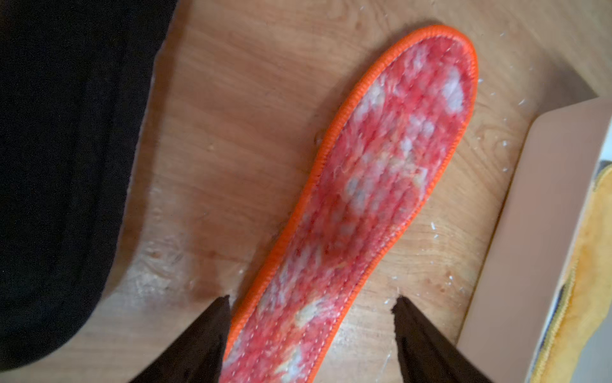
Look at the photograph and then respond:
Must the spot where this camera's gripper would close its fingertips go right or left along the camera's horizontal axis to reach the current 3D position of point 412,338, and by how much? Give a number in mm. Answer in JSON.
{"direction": "right", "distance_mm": 38}

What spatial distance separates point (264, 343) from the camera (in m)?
0.110

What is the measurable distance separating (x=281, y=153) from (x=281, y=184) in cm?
1.4

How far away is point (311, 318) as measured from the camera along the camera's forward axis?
0.118 m

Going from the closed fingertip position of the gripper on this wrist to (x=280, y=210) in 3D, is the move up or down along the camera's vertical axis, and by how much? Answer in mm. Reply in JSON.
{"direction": "up", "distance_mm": 39}

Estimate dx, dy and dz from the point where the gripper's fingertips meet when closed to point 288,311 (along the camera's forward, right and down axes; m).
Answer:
(0.018, -0.011, 0.012)

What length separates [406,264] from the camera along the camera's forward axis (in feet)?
0.450

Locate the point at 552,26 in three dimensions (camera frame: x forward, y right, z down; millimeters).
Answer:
(157, 179, -110)

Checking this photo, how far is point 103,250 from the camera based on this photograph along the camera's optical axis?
80 millimetres

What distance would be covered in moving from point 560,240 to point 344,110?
0.143 m

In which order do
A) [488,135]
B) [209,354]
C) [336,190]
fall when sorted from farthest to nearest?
1. [488,135]
2. [336,190]
3. [209,354]

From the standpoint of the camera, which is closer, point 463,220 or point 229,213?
point 229,213

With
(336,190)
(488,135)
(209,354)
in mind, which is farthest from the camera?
(488,135)

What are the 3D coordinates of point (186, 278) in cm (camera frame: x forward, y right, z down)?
(9.6, -5.5, 3.9)

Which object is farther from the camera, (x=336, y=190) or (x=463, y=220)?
(x=463, y=220)

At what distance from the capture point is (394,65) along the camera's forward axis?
0.116 metres

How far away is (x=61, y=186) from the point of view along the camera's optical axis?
7.8 centimetres

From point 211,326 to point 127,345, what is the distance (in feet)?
0.151

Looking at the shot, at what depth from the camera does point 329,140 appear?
108 millimetres

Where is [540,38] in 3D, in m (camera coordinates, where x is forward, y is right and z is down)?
(0.154, 0.167, -0.100)

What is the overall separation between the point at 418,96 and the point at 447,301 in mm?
133

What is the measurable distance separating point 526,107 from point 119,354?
278 mm

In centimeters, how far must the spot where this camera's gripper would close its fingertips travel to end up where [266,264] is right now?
2.8

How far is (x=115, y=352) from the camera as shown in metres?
0.090

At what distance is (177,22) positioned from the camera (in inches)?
3.35

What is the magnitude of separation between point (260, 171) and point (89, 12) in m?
0.079

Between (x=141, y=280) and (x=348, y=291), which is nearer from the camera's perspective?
(x=141, y=280)
